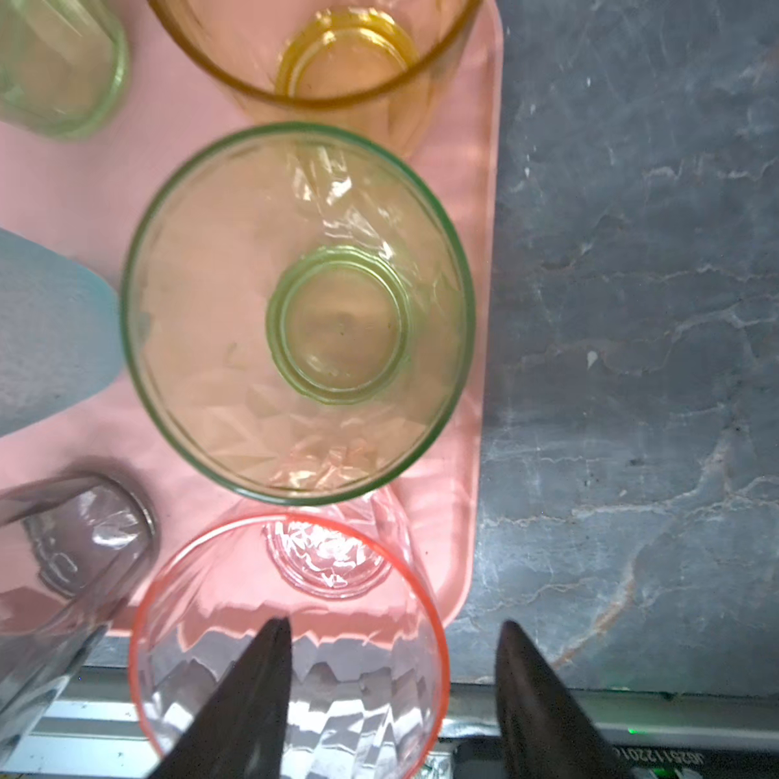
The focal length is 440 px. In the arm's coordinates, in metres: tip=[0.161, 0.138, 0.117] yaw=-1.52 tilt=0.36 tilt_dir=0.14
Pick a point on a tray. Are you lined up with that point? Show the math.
Tray: at (63, 193)
Going straight down, the gripper lands at: (396, 479)
Offset right in the picture ≈ -0.143 m
Offset up in the picture ≈ 0.119 m
Picture right, in the arm's axes = (cos(yaw), sin(yaw)) = (cos(-1.52), sin(-1.52)) = (0.051, -0.999)
Picture up, in the arm's axes = (-sin(yaw), cos(yaw)) = (0.999, 0.051)
Move = offset right × picture right + offset up × picture up = -0.143 × (0.051, -0.999) + 0.119 × (0.999, 0.051) = (0.112, 0.149) m
Goal = tip + move = (0.161, 0.138) + (0.112, 0.149) = (0.273, 0.287) m
Distance to move = √(0.112² + 0.149²) = 0.186 m
Lined up (within 0.02 m)? 0.186 ≥ 0.02, so no
